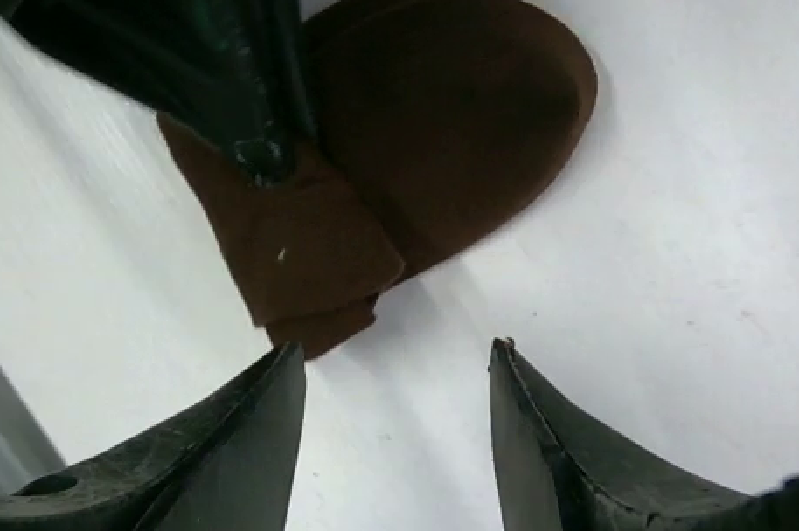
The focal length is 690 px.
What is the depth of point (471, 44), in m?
0.206
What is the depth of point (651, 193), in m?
0.218
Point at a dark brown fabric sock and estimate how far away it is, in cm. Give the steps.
Pixel: (457, 95)
Endpoints: (223, 250), (560, 24)
Size in the image = sqrt((560 - 223)^2 + (250 - 24)^2) = 406 px
True size: about 12.1 cm
Distance from the camera = focal length * true size / size in the image = 690 * 12.1 / 406 = 20.6 cm
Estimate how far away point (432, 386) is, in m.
0.242
